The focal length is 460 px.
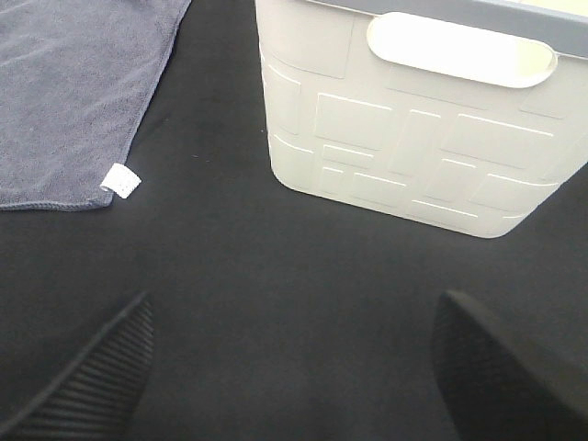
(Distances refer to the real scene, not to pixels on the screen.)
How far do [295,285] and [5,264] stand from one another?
0.704 ft

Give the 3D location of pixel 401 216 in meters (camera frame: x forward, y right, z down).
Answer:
(0.378, 0.089, 0.010)

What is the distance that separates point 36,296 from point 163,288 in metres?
0.089

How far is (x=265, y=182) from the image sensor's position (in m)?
0.396

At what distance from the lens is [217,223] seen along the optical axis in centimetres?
37.0

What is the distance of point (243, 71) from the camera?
474 mm

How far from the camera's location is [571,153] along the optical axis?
0.895 ft

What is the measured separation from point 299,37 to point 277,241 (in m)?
0.167

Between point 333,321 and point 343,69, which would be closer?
point 343,69

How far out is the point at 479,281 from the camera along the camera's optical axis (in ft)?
1.157

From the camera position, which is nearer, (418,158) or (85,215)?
(418,158)

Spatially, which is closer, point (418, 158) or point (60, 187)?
point (418, 158)

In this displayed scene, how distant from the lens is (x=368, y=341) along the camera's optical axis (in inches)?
12.69

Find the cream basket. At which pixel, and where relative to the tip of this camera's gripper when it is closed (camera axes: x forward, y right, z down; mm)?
(413, 138), offset (173, 76, -73)

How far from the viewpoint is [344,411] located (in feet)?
0.974

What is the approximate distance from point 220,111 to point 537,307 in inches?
12.39

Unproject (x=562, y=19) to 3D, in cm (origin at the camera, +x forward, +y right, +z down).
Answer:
(20.3, 11.7, -8.1)

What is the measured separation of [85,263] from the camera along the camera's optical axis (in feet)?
1.135
